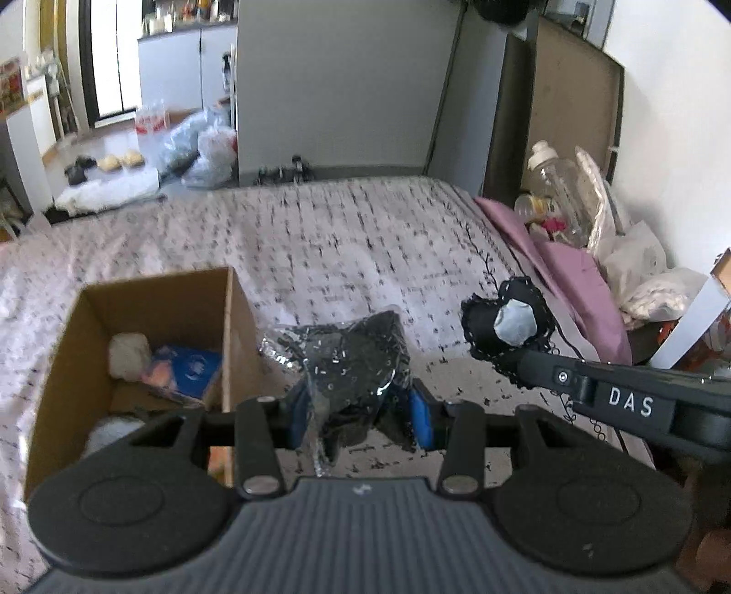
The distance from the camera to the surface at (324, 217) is 484 mm.
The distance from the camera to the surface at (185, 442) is 71 mm.
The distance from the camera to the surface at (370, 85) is 1242 mm.
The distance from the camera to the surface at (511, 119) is 548 mm.
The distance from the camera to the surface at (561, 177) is 562 mm.
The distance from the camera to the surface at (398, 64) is 1185 mm.
